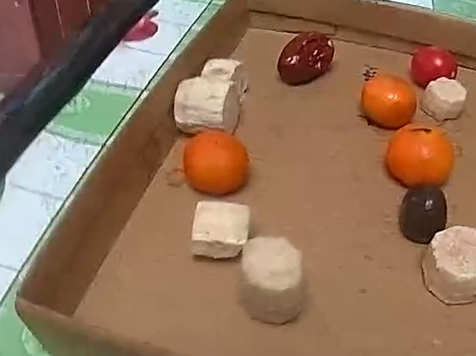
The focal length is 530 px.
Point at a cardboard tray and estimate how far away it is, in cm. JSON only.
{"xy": [115, 294], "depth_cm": 22.0}
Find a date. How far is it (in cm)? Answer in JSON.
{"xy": [306, 55], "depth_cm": 31.5}
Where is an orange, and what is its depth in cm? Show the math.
Position in the image: (215, 164)
Edge pixels: (183, 160), (249, 165)
Apparent span = sqrt((249 - 183)**2 + (165 - 160)**2) = 66 px
Real span ~ 3.1 cm
Distance from the camera = focal length * real span / apparent span = 530 * 3.1 / 66 = 24.9 cm
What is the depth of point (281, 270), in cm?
18.9
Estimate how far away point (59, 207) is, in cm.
25.7
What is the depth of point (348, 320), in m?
0.21
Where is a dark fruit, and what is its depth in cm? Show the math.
Position in the image: (425, 202)
Edge pixels: (423, 185), (423, 243)
Apparent span = 243 - 185 = 58 px
Real span ~ 2.6 cm
Distance from the camera = focal length * real span / apparent span = 530 * 2.6 / 58 = 23.8 cm
